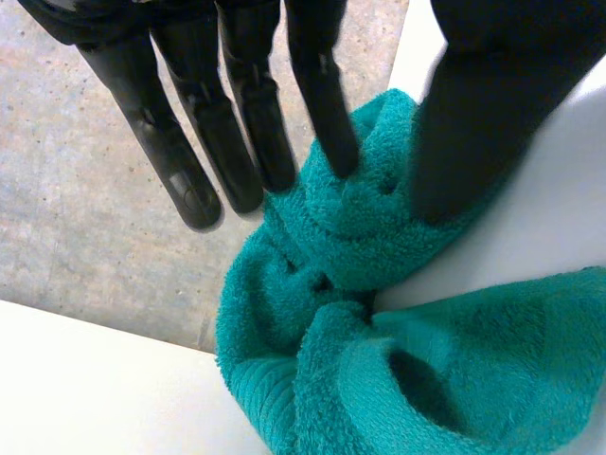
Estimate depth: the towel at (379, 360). I'd say 3.8 in.
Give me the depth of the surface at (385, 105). It's about 9.6 in away.
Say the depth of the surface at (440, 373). Around 5.0 in.
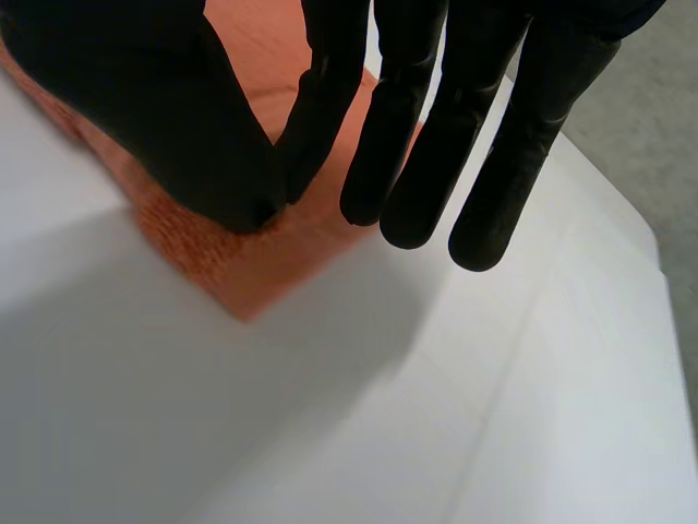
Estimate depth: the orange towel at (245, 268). I'd say 5.2 in.
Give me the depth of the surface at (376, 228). It's about 7.4 in away.
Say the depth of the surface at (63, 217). Around 4.3 in.
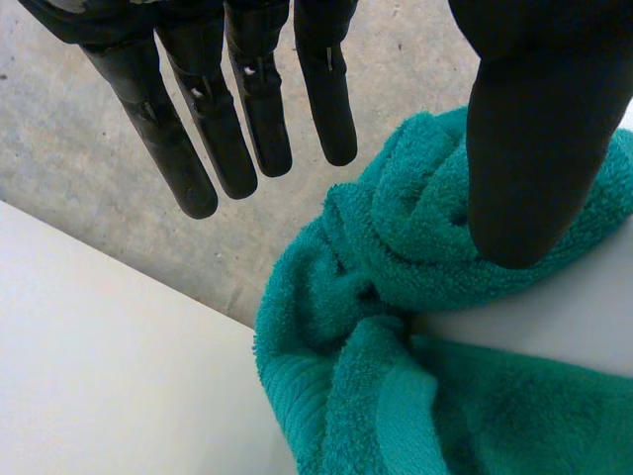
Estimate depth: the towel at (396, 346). I'd say 7.0 in.
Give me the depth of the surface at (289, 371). It's about 6.8 in away.
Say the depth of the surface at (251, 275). Around 17.3 in.
